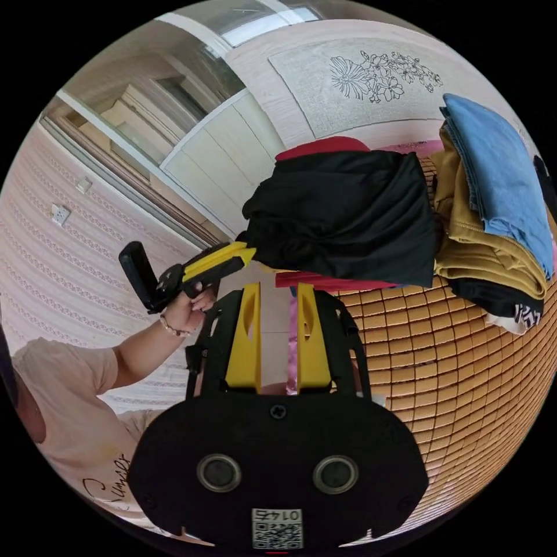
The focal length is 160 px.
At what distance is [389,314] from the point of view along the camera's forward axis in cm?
24.6

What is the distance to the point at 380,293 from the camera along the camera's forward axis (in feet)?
0.875

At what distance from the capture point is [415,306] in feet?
0.738

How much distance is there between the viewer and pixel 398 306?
0.241 meters

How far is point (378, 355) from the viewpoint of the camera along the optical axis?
0.757ft

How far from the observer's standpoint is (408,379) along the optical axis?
0.620 feet
